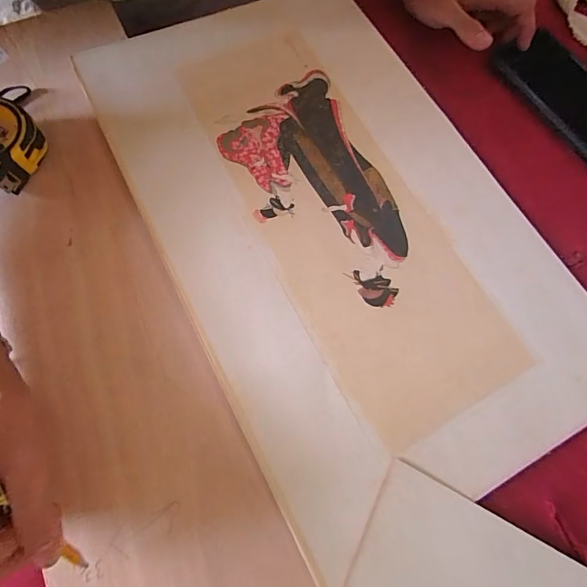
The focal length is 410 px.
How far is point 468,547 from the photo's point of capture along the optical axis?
1.013 ft

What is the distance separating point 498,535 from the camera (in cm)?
31.5

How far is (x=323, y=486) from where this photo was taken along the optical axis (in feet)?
1.005

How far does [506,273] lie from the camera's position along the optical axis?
1.251 ft

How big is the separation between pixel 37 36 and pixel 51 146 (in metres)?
0.137

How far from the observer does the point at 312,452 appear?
31.1 cm

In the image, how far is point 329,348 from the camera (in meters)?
0.329

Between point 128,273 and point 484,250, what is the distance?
12.28 inches

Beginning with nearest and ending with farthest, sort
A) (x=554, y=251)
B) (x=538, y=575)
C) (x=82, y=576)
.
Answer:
(x=82, y=576)
(x=538, y=575)
(x=554, y=251)

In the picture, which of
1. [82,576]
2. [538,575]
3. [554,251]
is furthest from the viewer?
[554,251]

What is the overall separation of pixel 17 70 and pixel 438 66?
1.374ft

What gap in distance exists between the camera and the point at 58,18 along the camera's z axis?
381 millimetres

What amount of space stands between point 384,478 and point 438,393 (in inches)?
2.95

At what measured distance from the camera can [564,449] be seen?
0.343m

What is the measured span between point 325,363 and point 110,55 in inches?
14.01

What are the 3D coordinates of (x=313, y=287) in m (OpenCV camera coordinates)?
(0.014, -0.007, 0.342)

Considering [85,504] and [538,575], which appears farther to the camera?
[538,575]

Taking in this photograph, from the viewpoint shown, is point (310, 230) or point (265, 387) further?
point (310, 230)

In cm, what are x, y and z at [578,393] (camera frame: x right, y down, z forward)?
(21.8, 7.4, 34.9)

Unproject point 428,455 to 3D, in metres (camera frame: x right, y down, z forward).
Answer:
(0.095, 0.114, 0.319)

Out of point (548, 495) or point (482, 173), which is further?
point (482, 173)

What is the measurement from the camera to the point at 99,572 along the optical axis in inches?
10.91

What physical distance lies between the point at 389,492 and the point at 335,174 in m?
0.259
